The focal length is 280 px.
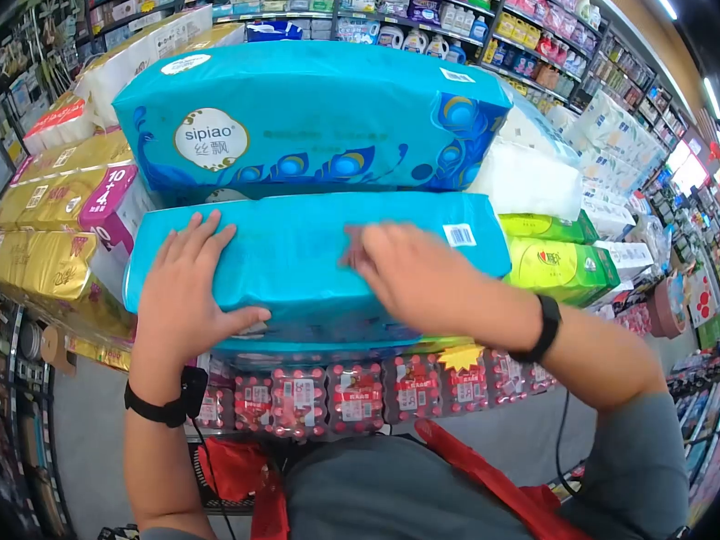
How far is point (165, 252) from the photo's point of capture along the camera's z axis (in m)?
0.274

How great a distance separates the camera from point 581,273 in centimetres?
56.1

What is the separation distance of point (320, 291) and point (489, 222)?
0.268 m

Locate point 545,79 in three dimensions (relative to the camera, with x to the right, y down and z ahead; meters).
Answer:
(1.939, -1.936, 1.932)

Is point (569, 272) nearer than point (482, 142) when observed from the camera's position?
No

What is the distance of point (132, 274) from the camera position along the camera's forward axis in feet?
0.904

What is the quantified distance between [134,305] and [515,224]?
739 millimetres

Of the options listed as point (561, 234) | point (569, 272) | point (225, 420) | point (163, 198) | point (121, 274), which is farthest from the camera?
point (225, 420)

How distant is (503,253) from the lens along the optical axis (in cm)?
37.0

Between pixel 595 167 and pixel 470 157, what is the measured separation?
0.862 m

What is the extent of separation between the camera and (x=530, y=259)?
0.543 metres

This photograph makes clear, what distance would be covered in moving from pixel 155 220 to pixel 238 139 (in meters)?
0.163

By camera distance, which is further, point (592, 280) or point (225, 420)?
point (225, 420)

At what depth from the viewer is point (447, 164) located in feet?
1.209

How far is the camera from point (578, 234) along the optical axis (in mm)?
640

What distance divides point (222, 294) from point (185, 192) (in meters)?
0.263

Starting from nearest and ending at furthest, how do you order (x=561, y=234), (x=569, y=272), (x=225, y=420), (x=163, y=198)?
(x=163, y=198) → (x=569, y=272) → (x=561, y=234) → (x=225, y=420)

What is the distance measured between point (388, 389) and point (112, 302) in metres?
0.845

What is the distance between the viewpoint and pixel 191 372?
0.929 ft

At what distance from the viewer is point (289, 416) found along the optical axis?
0.769 meters

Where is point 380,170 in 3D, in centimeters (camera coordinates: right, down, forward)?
(2.8, -13.5, 36.9)

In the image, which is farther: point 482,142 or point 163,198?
point 163,198

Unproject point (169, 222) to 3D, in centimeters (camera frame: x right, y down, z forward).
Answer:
(-25.8, -6.2, 31.6)
